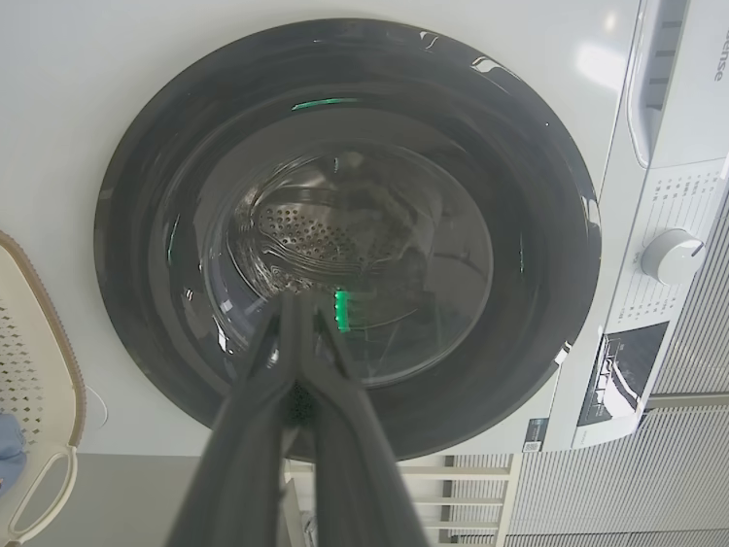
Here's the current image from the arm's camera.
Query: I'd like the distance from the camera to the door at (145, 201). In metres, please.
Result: 0.439 metres.
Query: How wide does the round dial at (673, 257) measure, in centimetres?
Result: 5.3 centimetres.
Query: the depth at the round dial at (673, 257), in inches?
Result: 18.1 inches.
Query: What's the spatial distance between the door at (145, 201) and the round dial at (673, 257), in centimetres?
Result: 50.5 centimetres.
